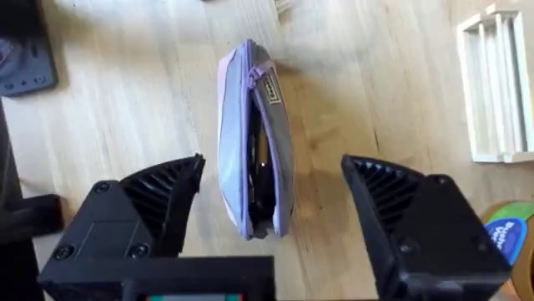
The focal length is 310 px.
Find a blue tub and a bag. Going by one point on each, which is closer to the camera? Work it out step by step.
Blue tub: pixel (509, 235), depth ~ 34.4 cm
Bag: pixel (254, 142), depth ~ 30.5 cm
Compare the depths: 30.5 < 34.4
Closer: bag
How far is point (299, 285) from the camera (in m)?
0.390
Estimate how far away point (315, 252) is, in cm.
39.4
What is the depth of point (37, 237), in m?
0.372
